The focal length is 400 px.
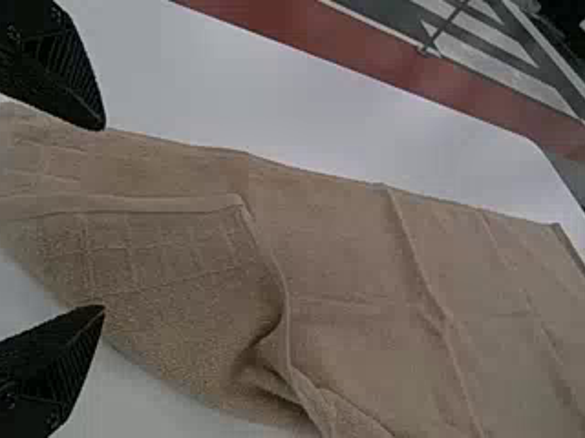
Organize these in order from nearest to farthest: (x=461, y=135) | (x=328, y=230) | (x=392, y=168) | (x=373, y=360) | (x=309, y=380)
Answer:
(x=309, y=380), (x=373, y=360), (x=328, y=230), (x=392, y=168), (x=461, y=135)

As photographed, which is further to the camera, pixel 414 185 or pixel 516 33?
pixel 516 33

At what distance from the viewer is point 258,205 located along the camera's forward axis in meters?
0.364

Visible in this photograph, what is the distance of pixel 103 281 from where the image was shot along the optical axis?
0.252 m

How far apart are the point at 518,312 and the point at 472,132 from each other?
37.3 centimetres

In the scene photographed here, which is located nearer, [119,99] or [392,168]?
[119,99]

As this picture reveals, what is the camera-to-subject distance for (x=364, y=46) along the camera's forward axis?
2.934 metres

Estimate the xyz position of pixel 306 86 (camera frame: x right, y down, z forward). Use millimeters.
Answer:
(18, -182, 547)

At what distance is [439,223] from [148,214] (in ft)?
1.196

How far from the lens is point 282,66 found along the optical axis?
1.785 feet

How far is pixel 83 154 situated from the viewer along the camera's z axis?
0.306 m

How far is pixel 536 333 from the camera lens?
496 millimetres

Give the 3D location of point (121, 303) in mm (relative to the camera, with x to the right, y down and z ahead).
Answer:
(-114, 57, 255)

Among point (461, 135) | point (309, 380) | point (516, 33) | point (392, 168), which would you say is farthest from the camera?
point (516, 33)

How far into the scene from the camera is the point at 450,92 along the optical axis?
3260 mm

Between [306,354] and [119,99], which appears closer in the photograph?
[306,354]

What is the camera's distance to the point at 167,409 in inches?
9.72

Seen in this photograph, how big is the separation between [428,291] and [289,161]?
0.203m

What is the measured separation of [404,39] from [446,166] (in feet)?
10.687

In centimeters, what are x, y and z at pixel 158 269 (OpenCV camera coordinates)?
(-9.7, 3.6, 27.9)

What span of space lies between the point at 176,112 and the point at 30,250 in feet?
0.685

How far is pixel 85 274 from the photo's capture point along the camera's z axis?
24.7 centimetres

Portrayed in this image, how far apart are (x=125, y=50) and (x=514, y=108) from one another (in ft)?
13.723
